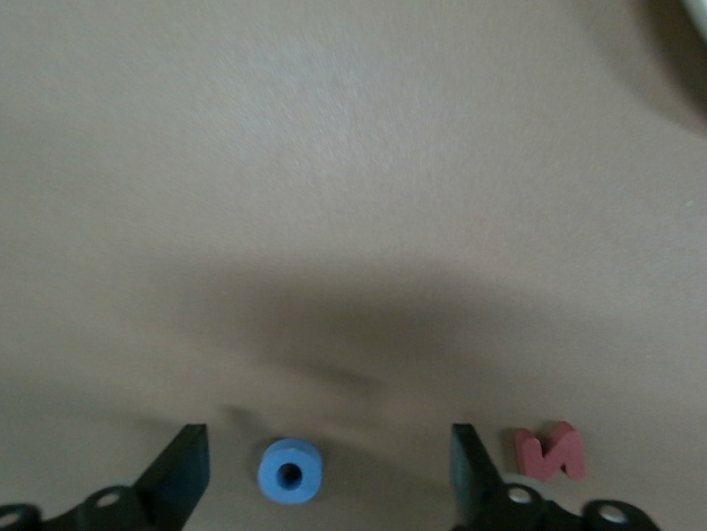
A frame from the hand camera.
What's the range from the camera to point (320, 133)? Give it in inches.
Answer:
Close to 6.4 in.
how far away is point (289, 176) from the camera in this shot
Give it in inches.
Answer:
I'd say 6.5 in.
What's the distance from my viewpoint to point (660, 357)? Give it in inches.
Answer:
I'd estimate 6.9 in.
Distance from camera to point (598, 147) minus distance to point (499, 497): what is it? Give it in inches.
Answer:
Around 2.3 in deeper.
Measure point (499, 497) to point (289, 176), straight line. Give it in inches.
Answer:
It's about 4.9 in.
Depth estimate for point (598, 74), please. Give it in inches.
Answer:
The depth is 6.3 in.
